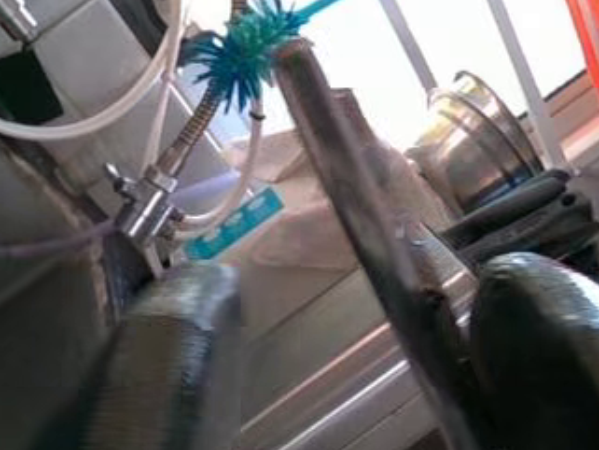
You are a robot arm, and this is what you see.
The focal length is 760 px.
The handle at (403, 312) lies at a distance from point (25, 294) of about 591 mm.
The Euclidean distance from point (564, 333) to point (301, 228) measures 552 mm.
In terms of distance to the camera, between the handle at (403, 312) and point (301, 228) the larger belongs to point (301, 228).
The camera sees point (379, 105) at a depth of 786 mm.
